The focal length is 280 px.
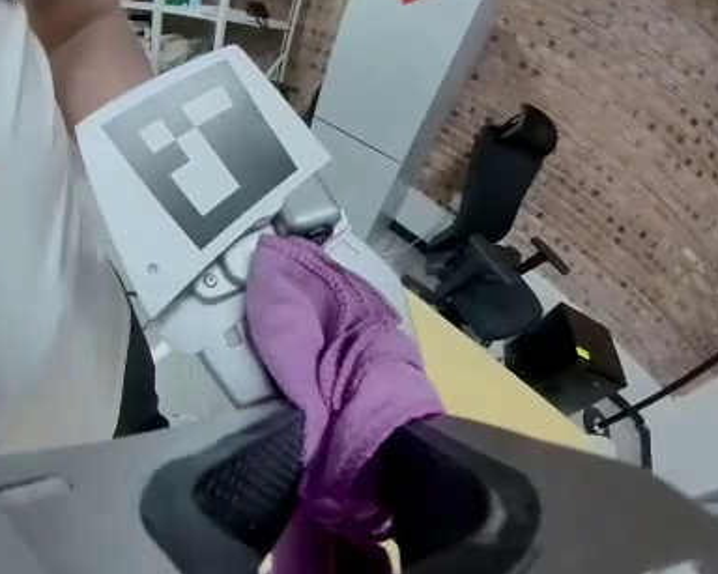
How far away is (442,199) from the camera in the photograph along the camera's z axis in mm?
1791

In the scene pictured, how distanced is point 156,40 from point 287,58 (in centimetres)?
96.0

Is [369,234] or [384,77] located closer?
[384,77]

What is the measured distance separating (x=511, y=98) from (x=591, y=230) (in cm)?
88.6

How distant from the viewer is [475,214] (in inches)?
45.85

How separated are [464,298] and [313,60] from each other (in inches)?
76.72

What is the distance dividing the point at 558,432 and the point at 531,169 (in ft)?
3.829

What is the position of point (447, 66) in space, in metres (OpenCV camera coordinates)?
(0.346, -0.826, 0.867)

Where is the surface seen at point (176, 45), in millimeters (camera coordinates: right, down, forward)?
(-1398, -1865, 1491)

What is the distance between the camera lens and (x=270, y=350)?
96 millimetres

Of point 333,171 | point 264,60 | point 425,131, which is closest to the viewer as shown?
point 425,131

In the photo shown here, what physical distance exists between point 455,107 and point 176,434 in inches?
73.27

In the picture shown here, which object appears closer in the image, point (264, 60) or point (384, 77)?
point (384, 77)

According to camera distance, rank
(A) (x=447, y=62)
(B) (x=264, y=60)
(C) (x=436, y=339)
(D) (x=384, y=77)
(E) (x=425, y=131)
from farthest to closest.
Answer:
(B) (x=264, y=60) → (E) (x=425, y=131) → (D) (x=384, y=77) → (A) (x=447, y=62) → (C) (x=436, y=339)

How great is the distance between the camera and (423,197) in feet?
6.034

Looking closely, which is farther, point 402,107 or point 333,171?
point 333,171

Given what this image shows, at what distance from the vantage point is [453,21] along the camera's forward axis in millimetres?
757

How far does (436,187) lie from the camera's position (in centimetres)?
177.1

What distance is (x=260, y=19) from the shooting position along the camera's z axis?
1339mm

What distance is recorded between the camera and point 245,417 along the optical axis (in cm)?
7.8

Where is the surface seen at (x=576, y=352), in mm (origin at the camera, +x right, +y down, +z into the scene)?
(983, 303, 1093)

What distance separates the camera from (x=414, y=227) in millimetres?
1989

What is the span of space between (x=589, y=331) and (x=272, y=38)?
112.64 inches
